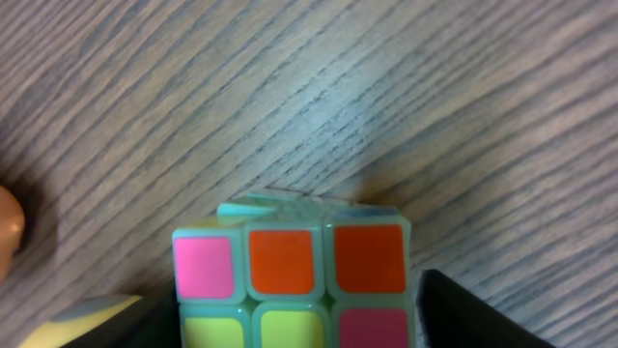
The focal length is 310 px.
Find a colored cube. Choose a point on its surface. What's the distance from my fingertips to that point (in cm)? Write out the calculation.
Where the fingertips would meet: pixel (305, 288), depth: about 9.5 cm
Colored cube: pixel (291, 324), depth: about 7.1 cm
Ahead = object depth - fingertip depth = 7.1 - 9.5 = -2.4 cm
Right of the fingertips: about -0.3 cm
Down from the fingertips: about 0.0 cm
Distance = sqrt(ahead^2 + right^2 + down^2) = sqrt((-2.4)^2 + (-0.3)^2 + 0.0^2) = 2.4 cm
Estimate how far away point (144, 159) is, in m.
0.139
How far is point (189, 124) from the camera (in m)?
0.135
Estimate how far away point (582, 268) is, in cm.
11.1
